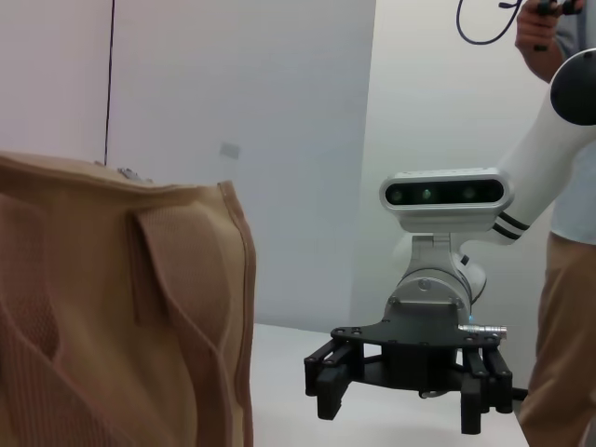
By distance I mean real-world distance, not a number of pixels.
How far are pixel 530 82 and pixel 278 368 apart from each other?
1.451 meters

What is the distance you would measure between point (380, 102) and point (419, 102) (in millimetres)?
121

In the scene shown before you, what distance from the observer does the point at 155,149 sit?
80.0cm

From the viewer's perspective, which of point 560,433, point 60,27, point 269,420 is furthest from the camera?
point 560,433

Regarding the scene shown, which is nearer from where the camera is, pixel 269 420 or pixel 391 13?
pixel 269 420

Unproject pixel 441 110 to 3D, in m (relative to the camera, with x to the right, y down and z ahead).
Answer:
(0.461, -0.356, 1.753)

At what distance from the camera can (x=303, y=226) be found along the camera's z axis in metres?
0.754

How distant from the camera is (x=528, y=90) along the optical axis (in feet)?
5.605

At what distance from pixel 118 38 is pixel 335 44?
0.308 meters

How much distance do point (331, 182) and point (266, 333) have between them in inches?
8.37

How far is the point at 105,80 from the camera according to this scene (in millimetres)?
812

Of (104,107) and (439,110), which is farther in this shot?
(439,110)

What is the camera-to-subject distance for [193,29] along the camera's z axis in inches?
30.72

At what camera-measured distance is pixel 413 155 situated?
1.781m

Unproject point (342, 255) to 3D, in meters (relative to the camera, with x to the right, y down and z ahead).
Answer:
(0.066, 0.039, 0.745)

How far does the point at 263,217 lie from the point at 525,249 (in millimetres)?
1253

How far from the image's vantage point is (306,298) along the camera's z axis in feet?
2.480

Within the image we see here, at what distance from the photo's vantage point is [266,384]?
1.778 feet

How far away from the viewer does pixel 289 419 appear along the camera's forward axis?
470mm

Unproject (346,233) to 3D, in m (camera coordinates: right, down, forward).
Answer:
(0.072, 0.010, 0.742)

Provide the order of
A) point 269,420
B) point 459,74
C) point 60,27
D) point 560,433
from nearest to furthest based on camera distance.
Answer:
point 269,420 → point 60,27 → point 560,433 → point 459,74

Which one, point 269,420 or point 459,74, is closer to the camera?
point 269,420

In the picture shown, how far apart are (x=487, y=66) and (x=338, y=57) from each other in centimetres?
114.9
